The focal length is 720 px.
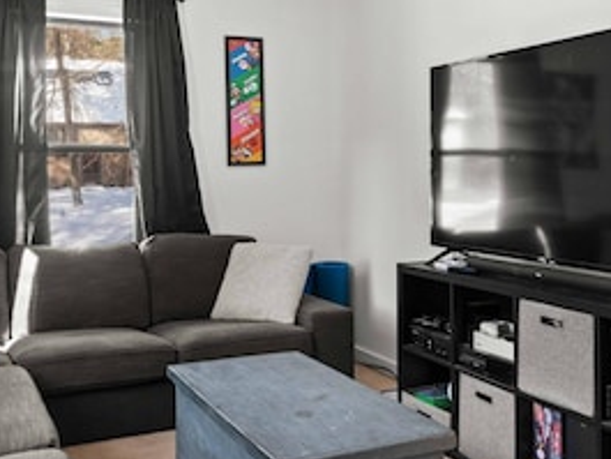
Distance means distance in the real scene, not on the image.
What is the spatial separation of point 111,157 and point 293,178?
4.02ft

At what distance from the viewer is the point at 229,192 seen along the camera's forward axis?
4.57m

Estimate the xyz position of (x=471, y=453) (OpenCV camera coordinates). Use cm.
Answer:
(67, 90, 314)

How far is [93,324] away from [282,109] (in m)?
1.88

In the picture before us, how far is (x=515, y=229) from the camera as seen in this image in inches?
122

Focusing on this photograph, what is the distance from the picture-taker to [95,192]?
4.19 m

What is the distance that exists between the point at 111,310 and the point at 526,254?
81.6 inches

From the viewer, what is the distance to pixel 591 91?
8.91 feet

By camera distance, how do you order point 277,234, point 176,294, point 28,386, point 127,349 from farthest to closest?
1. point 277,234
2. point 176,294
3. point 127,349
4. point 28,386

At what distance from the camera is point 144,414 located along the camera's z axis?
342 cm

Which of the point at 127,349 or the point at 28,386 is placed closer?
the point at 28,386

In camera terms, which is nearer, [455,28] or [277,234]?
[455,28]

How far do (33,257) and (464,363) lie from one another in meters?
2.19

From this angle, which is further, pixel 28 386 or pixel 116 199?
pixel 116 199

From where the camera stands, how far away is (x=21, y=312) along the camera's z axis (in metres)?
3.64

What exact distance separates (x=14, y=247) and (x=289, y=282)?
1.48 metres

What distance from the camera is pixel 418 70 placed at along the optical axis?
4131 mm

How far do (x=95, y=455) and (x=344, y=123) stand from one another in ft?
8.69

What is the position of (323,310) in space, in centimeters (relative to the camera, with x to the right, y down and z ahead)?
(8, 41, 384)

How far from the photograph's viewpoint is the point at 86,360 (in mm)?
3240

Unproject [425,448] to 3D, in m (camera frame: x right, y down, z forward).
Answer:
(0.32, 0.60, 2.11)

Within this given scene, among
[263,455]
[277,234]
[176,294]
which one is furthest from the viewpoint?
[277,234]

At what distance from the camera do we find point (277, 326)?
3.75m
